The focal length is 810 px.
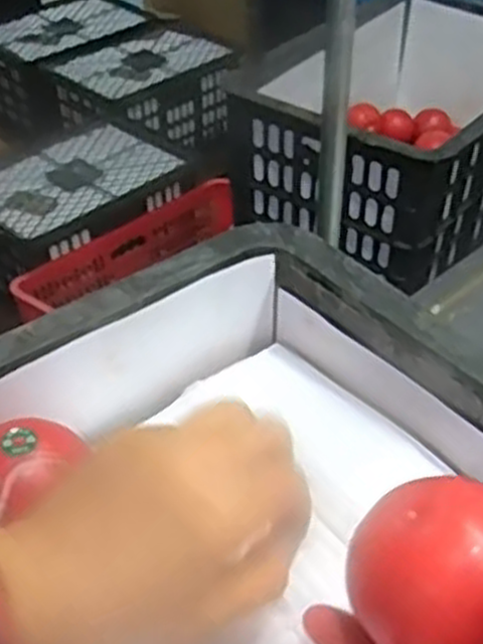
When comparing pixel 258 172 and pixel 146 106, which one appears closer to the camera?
pixel 258 172

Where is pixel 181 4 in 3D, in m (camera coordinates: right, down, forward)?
(-0.182, -0.969, 2.536)

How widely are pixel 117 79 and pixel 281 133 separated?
1201 mm

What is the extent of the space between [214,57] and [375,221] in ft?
4.463

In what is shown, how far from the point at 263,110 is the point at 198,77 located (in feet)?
4.064

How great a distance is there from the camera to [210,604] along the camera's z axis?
0.284 meters

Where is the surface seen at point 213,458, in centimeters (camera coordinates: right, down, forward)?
(-1.0, 4.9, 28.8)

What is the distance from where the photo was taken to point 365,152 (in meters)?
0.972

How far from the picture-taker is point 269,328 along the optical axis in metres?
0.503

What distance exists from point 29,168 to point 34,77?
572 mm

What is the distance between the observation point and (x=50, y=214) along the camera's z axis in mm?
1672

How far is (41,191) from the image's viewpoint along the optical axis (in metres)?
1.725

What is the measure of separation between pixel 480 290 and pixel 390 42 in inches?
24.18

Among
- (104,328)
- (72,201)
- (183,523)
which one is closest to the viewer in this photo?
(183,523)

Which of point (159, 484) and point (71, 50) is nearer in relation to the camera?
point (159, 484)

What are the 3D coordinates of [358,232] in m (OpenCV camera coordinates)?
(0.150, -0.113, 1.037)

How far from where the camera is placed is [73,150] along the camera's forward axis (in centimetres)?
184.0

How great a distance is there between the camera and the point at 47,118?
229.3 centimetres

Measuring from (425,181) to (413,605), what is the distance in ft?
2.385

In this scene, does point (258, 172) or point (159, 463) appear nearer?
point (159, 463)

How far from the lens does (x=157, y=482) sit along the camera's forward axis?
27.5cm

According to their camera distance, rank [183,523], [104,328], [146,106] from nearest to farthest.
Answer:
[183,523], [104,328], [146,106]

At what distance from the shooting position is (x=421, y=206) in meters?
0.962
